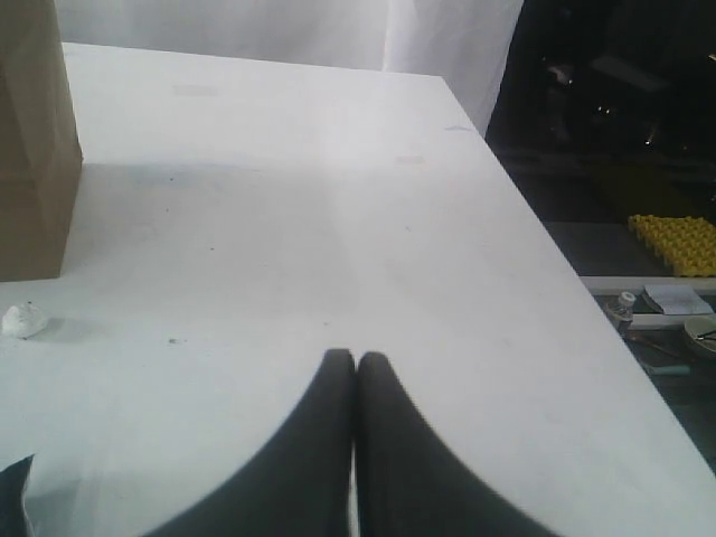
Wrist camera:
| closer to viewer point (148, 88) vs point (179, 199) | point (179, 199) |
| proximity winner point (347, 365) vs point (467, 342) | point (347, 365) |
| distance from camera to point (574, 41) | 2.64 meters |
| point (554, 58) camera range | 2.69 meters |
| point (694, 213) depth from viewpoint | 2.04 meters |
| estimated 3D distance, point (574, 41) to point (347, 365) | 2.91 meters |
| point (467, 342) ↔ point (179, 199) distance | 0.24 meters |
